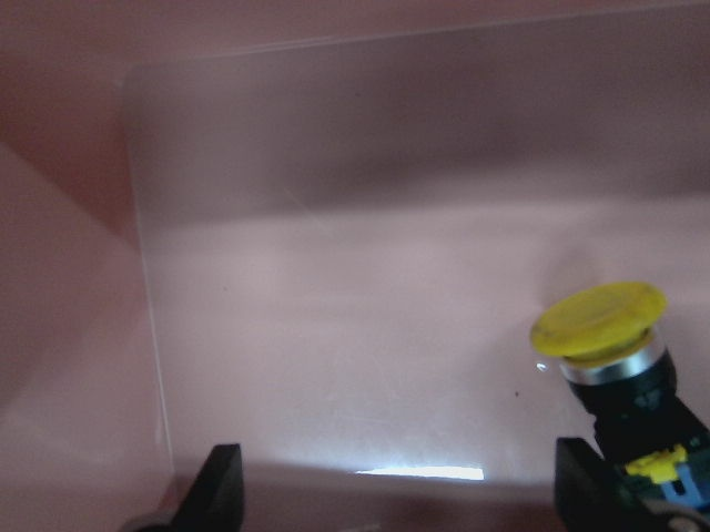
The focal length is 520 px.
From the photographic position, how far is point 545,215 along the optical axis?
169mm

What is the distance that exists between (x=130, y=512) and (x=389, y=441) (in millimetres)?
104

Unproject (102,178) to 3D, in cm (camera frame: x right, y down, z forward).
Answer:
(-9.0, -3.2, 18.3)

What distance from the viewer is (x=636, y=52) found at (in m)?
0.156

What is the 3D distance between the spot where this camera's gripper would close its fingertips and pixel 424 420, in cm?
3.2

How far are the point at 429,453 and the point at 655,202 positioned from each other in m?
0.116

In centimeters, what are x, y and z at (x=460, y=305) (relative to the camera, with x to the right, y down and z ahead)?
(3.6, 1.3, 17.9)

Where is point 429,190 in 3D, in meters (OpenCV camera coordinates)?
(0.025, -0.026, 0.175)

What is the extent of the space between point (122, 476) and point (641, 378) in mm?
181

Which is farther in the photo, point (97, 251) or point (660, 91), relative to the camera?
point (97, 251)

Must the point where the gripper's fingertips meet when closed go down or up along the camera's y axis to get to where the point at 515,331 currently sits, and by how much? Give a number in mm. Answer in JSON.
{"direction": "up", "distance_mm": 36}

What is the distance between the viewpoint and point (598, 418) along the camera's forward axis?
0.506 ft

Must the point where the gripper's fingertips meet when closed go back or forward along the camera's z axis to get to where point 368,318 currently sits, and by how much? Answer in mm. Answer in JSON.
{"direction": "forward", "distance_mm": 26}

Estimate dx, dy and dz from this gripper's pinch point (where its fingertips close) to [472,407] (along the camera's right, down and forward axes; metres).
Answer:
(0.029, -0.008, 0.025)

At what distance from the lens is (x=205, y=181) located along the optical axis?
0.621ft

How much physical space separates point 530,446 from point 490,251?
2.83 inches

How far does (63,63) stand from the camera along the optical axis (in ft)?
0.533

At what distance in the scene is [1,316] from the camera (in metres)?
0.149

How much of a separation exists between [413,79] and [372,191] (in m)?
0.039

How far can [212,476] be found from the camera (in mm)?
126

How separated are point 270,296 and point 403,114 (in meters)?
0.081

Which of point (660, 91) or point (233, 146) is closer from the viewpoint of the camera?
point (660, 91)

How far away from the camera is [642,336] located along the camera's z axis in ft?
0.466

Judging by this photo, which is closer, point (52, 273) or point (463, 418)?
point (52, 273)

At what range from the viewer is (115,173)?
0.620 ft
